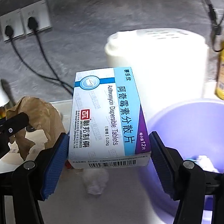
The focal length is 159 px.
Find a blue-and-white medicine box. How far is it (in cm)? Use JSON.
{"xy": [108, 117], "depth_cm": 13.1}
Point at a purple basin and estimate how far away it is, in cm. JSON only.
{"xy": [223, 122], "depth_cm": 21.2}
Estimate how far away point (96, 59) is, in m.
0.470
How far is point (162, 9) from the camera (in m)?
0.394
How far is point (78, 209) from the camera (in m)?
0.251
